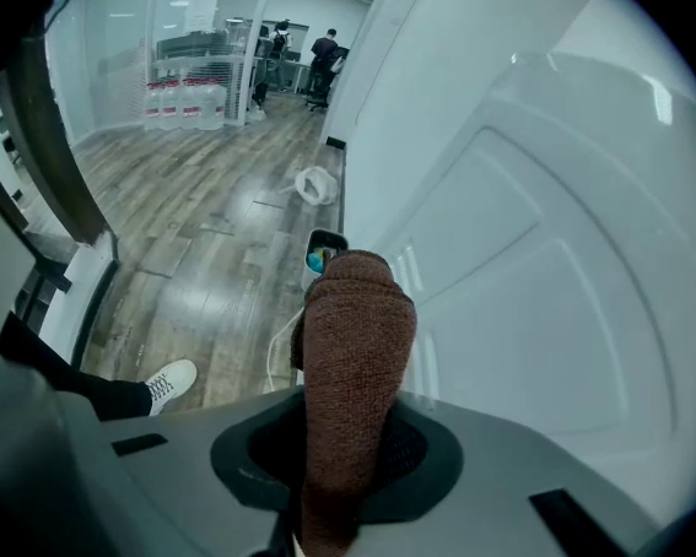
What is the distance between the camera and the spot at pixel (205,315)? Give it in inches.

23.8in.

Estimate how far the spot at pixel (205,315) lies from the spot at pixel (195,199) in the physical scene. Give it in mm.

751mm.

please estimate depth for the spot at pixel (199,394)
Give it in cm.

45.9cm.

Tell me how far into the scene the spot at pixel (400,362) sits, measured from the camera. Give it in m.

0.077m.

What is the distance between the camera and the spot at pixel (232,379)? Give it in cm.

53.4cm.

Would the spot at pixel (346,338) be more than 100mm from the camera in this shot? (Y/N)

N.

